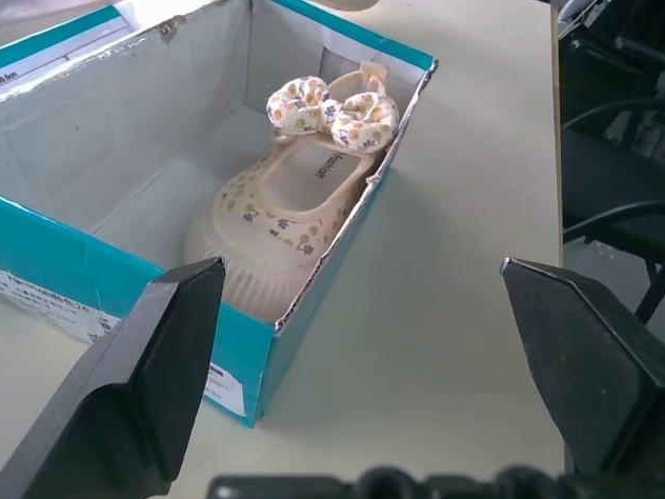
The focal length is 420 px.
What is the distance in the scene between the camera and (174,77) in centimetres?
22.7

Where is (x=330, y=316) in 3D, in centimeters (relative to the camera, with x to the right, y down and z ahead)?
(-0.1, 3.6, 22.0)

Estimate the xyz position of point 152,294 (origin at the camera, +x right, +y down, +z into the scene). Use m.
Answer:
(-0.033, 0.008, 0.075)

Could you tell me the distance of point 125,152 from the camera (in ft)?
0.709

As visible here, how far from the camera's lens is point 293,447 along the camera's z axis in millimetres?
173

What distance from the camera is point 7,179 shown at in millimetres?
159

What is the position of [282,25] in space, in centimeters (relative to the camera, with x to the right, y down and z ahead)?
(-3.2, -14.5, 26.6)

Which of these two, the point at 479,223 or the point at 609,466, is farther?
the point at 479,223

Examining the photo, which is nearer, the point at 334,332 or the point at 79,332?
the point at 79,332

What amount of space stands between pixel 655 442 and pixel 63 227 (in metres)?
0.144

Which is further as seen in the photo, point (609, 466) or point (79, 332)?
point (79, 332)

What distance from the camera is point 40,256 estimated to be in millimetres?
135

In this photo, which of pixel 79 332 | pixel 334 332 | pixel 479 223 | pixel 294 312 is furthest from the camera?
pixel 479 223

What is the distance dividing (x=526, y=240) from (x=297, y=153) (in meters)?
0.169

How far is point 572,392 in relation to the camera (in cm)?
7.5

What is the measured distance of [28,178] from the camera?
168mm

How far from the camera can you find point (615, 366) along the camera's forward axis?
65mm

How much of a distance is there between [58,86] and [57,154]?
0.028m

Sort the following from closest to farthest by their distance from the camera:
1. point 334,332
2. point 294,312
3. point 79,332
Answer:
point 294,312
point 79,332
point 334,332

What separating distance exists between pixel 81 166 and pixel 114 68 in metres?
0.048

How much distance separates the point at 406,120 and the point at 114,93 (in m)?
0.144

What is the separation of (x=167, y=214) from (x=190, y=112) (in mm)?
68

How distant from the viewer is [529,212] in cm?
30.9
